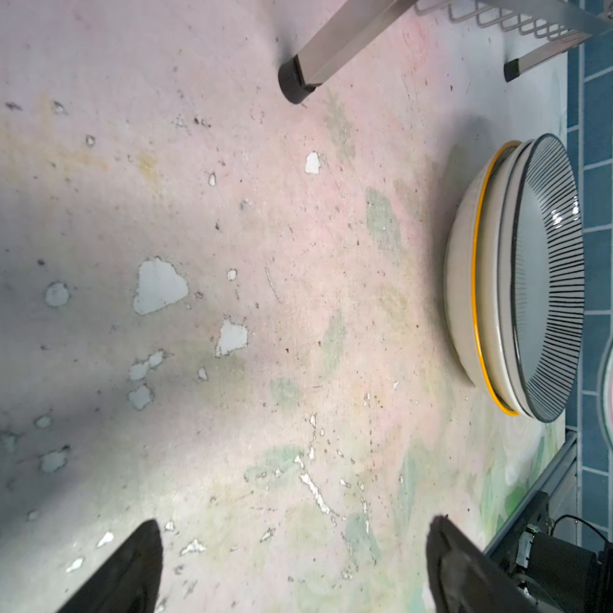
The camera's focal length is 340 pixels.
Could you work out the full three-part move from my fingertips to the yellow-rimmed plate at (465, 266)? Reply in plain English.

The move is 11.1 centimeters to the right, 2.1 centimeters up and 15.3 centimeters forward.

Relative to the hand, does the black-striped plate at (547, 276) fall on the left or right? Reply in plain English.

I'd say right.

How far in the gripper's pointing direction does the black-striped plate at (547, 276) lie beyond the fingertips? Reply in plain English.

That'd be 25.4 centimeters.

